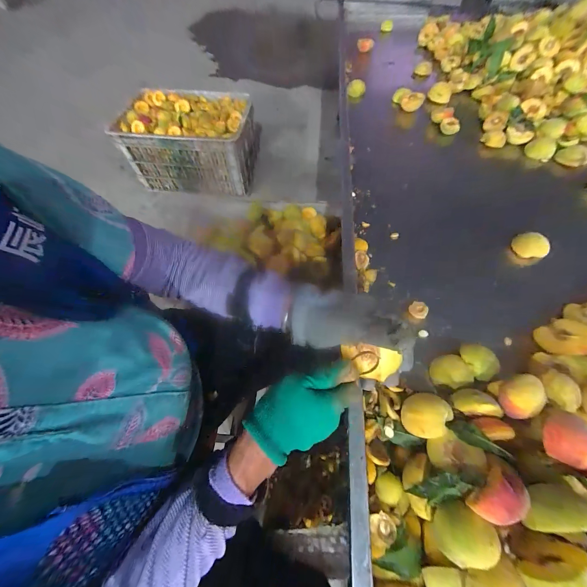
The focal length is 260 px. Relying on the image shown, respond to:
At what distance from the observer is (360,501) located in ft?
0.95

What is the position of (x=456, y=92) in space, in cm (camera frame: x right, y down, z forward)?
(51.7, -63.7, 81.3)

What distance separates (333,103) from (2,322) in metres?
1.81

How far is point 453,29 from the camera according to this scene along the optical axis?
3.324ft

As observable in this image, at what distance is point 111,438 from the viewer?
8.42 inches

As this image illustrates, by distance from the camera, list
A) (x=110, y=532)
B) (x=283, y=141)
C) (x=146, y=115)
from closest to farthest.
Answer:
1. (x=110, y=532)
2. (x=146, y=115)
3. (x=283, y=141)

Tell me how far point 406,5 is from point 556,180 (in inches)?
43.13

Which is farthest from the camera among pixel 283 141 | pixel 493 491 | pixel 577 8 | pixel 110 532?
pixel 283 141

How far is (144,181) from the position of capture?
3.687 ft

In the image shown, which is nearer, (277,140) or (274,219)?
(274,219)

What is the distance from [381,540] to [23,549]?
31.4cm

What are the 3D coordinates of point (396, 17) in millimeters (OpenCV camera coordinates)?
(469, -1255, 1165)

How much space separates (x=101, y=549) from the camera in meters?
0.20

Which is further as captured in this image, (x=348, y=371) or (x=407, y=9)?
(x=407, y=9)

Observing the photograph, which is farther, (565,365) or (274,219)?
(274,219)

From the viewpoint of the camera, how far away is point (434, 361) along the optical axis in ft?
1.31

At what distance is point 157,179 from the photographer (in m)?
1.11

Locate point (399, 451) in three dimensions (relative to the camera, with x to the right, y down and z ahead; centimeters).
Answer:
(13.9, 20.7, 33.7)

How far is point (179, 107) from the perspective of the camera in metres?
1.05

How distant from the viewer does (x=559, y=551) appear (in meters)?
0.24

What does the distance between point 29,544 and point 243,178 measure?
113.7 centimetres

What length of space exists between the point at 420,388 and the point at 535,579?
0.20m

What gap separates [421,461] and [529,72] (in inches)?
42.63
